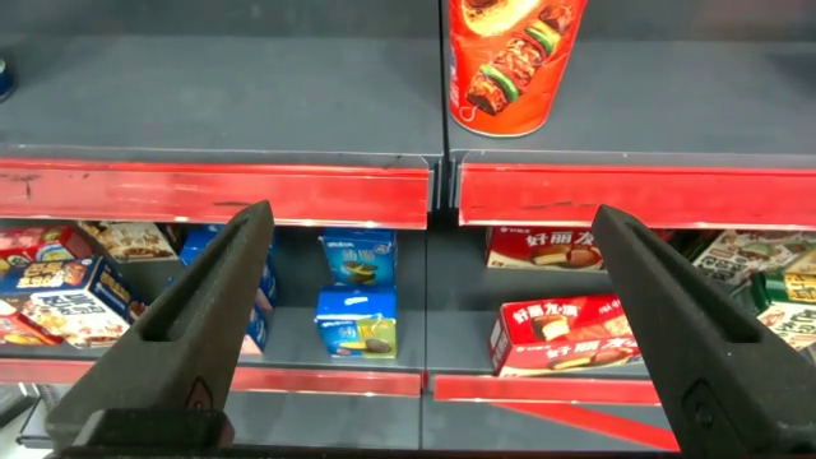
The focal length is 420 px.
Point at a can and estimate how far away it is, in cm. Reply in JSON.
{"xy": [511, 33], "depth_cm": 21.5}
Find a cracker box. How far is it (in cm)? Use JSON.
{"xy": [565, 333], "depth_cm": 50.1}
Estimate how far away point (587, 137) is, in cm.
26.2
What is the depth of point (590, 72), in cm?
30.5
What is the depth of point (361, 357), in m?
0.581
